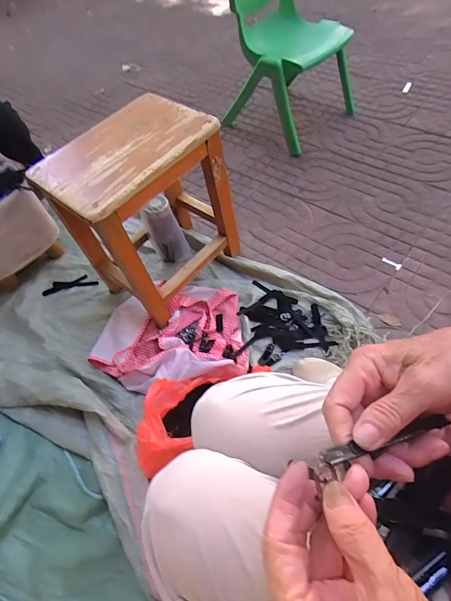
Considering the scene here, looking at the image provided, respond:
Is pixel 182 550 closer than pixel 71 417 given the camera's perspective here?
Yes

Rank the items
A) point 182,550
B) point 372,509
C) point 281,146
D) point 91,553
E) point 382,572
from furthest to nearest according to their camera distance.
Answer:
point 281,146
point 91,553
point 182,550
point 372,509
point 382,572

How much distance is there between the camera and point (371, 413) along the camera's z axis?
9.09 inches

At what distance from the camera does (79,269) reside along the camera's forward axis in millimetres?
994

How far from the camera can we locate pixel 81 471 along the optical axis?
0.703m

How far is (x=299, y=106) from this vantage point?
1253 millimetres

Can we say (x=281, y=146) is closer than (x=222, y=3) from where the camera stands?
Yes

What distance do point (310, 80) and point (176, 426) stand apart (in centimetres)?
130.6

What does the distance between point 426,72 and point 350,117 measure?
0.376m

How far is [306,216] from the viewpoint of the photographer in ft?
3.281

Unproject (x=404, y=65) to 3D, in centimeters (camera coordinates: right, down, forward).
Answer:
(66.2, -86.9, 129.0)

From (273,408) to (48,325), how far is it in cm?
74.4

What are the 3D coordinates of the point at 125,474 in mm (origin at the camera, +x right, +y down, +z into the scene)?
(-187, 326, 653)

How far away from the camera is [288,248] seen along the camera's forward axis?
957 mm

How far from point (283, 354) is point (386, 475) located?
22.14 inches

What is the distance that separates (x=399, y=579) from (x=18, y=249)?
98.2 cm

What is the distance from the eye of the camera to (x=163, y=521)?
0.300 m

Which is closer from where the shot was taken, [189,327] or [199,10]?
[189,327]

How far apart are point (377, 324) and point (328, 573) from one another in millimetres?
679

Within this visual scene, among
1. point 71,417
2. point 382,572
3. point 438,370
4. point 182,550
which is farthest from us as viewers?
point 71,417

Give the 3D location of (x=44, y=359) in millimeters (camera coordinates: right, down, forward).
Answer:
(-438, 142, 841)

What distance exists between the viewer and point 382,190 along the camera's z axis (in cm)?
102.2

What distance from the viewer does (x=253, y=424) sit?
13.56 inches
